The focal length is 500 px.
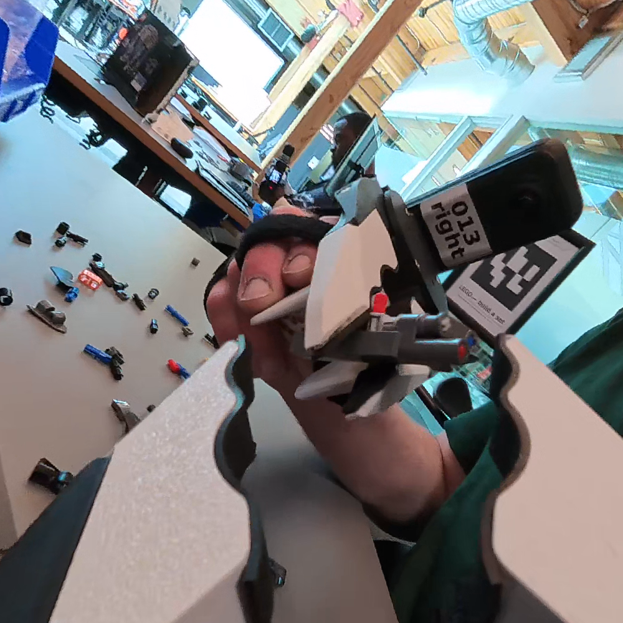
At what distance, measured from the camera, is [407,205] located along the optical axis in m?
0.293

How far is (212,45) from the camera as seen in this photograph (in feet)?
18.178

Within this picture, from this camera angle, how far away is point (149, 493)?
8.2cm

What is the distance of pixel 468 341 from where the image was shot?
14.1 cm

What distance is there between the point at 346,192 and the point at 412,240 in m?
0.050

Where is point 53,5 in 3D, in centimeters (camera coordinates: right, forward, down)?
(-225.2, 539.6, -268.1)

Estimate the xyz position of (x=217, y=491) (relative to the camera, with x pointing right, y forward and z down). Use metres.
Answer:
(-0.015, 0.081, 0.030)

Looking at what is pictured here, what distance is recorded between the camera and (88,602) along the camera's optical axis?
0.065 metres

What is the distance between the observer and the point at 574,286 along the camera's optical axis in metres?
4.025

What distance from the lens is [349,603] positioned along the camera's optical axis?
28.1 centimetres

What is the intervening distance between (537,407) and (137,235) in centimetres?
54.2

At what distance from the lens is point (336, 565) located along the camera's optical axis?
30.4 cm

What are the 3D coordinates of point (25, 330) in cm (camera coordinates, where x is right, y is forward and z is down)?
(-15.7, 30.7, 1.5)

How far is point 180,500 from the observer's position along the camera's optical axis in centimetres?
8.0
